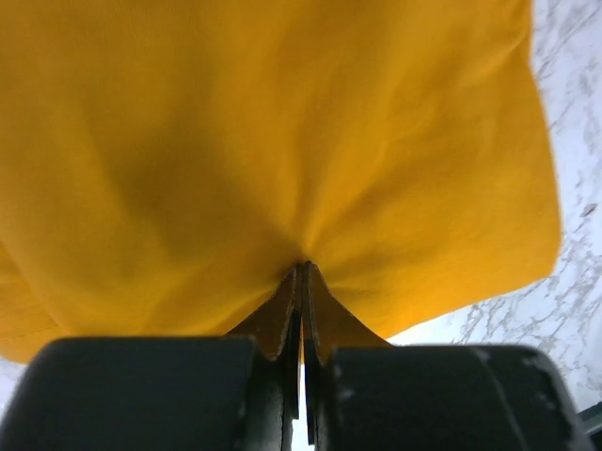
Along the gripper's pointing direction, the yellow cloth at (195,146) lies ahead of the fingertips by 3 cm.
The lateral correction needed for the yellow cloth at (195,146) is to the left.
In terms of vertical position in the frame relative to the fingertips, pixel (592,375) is further down.
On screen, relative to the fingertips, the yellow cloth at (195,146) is higher.
